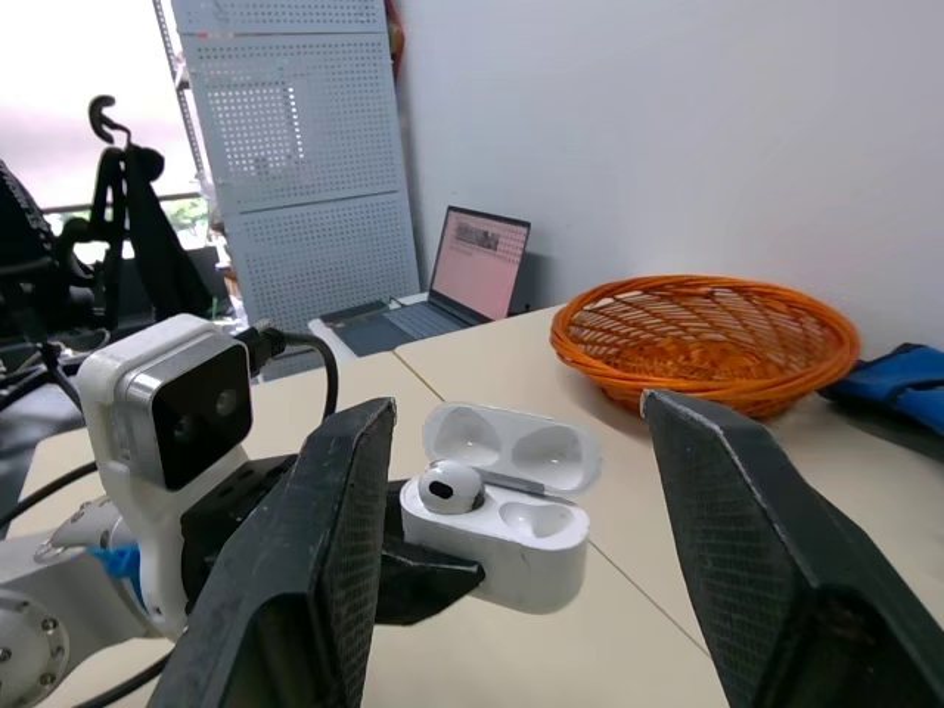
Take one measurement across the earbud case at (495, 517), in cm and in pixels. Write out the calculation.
Actual span ≈ 5.7 cm
Edges: (479, 596), (517, 412)
Span in the image = √((517 - 479)² + (596 - 412)²) = 188 px
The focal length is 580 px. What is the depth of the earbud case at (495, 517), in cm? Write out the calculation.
Distance from the camera = focal length · actual span / span in the image = 580 · 5.7 / 188 = 17.6 cm
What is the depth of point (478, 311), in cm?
110.3
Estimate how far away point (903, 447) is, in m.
0.49
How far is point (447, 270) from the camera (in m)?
1.26
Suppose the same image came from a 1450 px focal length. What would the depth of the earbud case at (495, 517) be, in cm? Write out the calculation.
Distance from the camera = focal length · actual span / span in the image = 1450 · 5.7 / 188 = 44.0 cm
